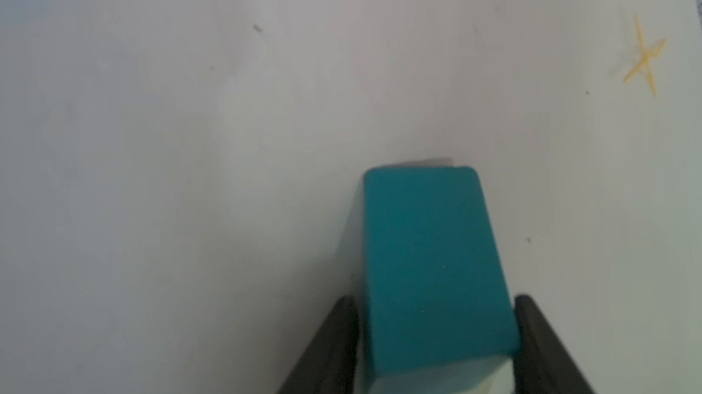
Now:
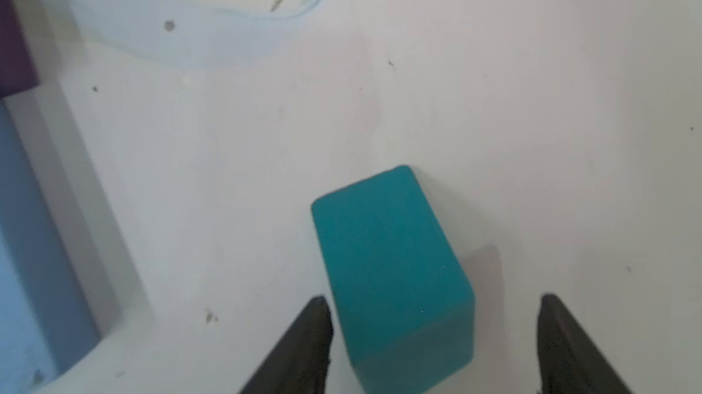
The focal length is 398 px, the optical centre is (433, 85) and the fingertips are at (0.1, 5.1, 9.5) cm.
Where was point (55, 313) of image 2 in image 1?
out of view
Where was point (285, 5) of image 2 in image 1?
out of view
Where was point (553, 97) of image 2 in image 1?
[461, 66]
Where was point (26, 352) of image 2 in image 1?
out of view
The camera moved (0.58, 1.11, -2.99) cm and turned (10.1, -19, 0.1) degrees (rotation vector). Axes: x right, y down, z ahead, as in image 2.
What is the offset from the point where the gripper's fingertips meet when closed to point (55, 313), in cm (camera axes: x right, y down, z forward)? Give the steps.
Same point in image 1: out of view, so can't triangulate
Depth ≈ 8.8 cm
Right of the camera ≈ -8.4 cm
Down from the camera ≈ 4.7 cm
Offset = (right, down, depth) - fingertips = (-8.4, 4.7, 8.8) - (0.1, 5.1, 9.5) = (-8.5, -0.4, -0.7) cm
Between the fingers? no
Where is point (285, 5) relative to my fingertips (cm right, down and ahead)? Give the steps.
Same point in image 1: out of view, so can't triangulate
Depth ≈ 11.8 cm
Right of the camera ≈ -4.4 cm
Down from the camera ≈ -2.2 cm
Offset = (right, down, depth) - fingertips = (-4.4, -2.2, 11.8) - (0.1, 5.1, 9.5) = (-4.5, -7.3, 2.3) cm
Between the fingers? no
